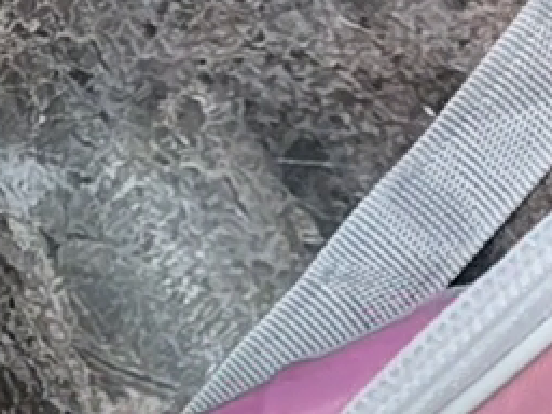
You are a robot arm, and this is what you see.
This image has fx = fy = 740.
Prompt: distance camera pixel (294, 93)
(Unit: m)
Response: 0.125

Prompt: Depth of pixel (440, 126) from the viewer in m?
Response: 0.115

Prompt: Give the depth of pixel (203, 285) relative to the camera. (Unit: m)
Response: 0.129

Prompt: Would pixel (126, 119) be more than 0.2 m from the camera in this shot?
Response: nope

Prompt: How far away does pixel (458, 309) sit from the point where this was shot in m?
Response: 0.078

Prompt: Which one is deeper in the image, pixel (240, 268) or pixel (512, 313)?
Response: pixel (240, 268)

